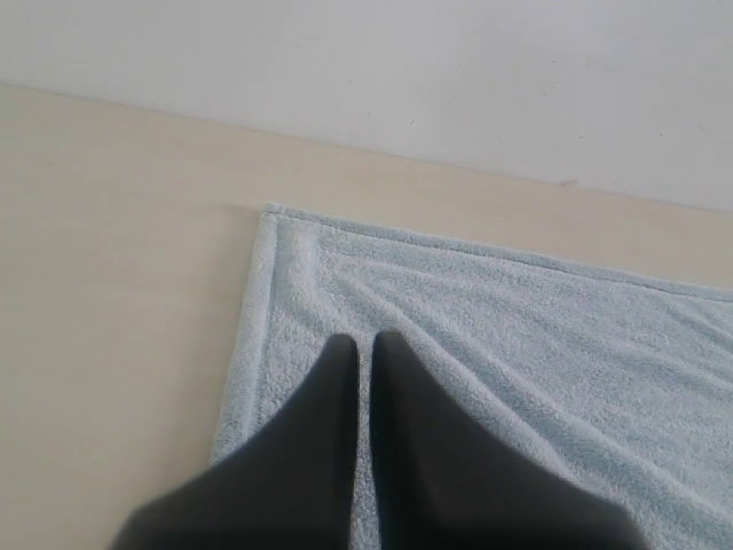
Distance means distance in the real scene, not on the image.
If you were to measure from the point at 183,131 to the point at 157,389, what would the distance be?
0.37 m

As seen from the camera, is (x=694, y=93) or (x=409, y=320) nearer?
(x=409, y=320)

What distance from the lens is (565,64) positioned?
0.63m

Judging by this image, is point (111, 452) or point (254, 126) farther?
point (254, 126)

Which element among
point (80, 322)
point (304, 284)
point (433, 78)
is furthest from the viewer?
point (433, 78)

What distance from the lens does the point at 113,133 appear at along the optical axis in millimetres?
578

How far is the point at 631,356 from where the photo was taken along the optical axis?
446 millimetres

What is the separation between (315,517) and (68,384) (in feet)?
1.03

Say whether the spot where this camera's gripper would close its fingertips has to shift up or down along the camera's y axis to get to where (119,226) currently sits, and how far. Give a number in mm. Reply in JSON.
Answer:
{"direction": "up", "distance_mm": 50}

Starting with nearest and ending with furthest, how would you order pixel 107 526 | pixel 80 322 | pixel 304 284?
1. pixel 107 526
2. pixel 80 322
3. pixel 304 284

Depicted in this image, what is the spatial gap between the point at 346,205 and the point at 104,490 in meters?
0.34

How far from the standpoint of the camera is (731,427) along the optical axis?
404 mm

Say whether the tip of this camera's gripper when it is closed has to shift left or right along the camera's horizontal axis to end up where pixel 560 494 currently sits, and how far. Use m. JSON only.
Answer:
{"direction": "right", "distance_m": 0.019}

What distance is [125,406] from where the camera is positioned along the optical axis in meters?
0.31

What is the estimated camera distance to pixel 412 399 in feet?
0.28

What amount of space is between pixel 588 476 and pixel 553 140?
443mm

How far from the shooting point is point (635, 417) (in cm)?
39.2

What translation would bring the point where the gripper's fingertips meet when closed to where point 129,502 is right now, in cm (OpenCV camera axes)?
(-11.3, 8.8, 15.1)

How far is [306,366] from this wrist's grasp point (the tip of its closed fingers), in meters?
0.25

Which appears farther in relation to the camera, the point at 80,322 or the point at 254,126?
the point at 254,126

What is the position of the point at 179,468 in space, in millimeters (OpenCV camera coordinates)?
(-94, 111, 289)

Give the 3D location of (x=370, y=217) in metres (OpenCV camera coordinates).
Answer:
(0.006, -0.031, 0.543)

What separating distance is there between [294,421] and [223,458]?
242mm

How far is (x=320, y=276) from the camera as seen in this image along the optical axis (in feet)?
1.44

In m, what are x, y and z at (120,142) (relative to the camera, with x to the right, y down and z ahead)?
(-0.242, -0.106, 0.565)

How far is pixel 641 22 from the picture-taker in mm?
598

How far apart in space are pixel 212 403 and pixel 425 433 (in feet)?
0.90
